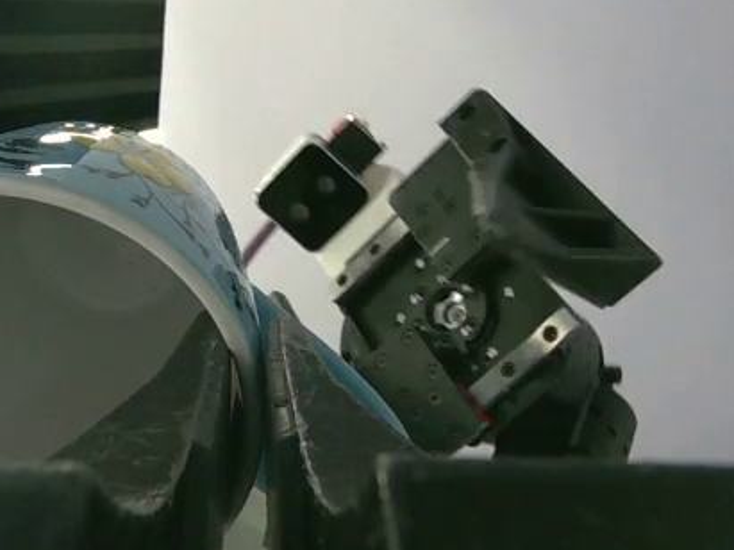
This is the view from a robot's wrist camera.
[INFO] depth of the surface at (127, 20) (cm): 251.9
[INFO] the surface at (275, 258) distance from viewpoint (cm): 76.6
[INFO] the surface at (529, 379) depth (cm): 30.0
